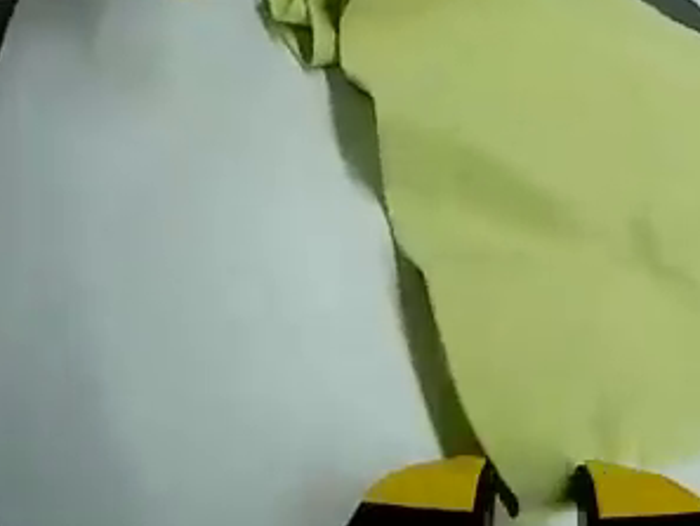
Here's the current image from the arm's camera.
- Who is nearer to the camera, pixel 682,404 or pixel 340,90?
= pixel 682,404
- Find the depth of pixel 203,437. Answer in cm.
= 10.4
- How far into the scene is pixel 194,74, counting from the camera in cm?
= 15.2
- At what distance from the camera does pixel 529,350 appear in cm?
= 12.4
